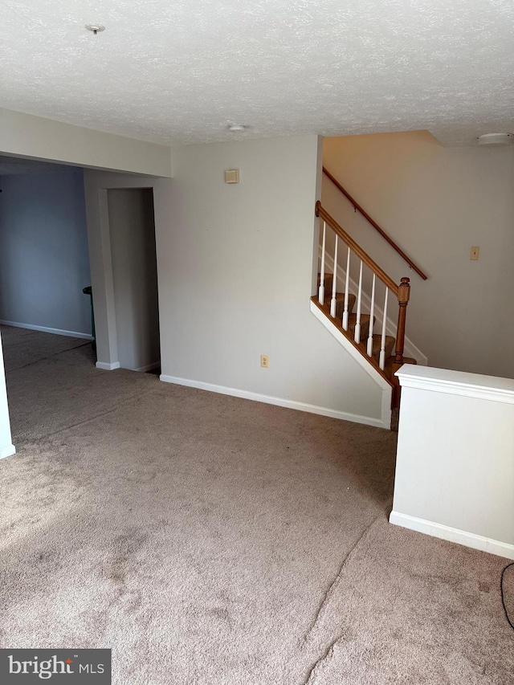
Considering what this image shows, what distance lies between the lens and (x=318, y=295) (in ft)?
12.9

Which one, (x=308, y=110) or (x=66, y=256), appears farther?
(x=66, y=256)

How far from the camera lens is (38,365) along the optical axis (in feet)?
17.6

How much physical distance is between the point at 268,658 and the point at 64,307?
20.1ft

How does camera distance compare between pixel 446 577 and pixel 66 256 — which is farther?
pixel 66 256

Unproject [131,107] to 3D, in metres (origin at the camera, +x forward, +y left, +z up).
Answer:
(2.81, 0.73, 1.37)

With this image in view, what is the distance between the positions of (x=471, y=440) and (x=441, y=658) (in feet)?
2.99

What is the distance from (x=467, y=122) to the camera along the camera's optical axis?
3119 millimetres

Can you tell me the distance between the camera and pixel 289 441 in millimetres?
3492

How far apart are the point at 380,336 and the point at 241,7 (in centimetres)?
307

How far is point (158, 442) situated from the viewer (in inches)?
136

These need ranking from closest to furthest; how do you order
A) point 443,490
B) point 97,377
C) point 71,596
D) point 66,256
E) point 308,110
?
point 71,596, point 443,490, point 308,110, point 97,377, point 66,256

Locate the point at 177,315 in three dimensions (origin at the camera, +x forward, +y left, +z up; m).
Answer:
(4.62, 0.77, 0.25)

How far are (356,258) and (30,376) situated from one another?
3.51 m

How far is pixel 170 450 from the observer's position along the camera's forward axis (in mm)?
3340

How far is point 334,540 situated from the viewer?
2.37m

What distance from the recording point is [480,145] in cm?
380

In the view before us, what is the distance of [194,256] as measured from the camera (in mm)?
4375

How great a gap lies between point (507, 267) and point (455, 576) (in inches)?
109

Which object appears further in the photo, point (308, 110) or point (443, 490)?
point (308, 110)

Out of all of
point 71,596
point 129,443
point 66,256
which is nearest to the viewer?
point 71,596

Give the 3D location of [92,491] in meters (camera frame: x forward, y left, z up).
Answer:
(2.82, 0.96, -0.87)

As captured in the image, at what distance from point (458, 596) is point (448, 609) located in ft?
0.33
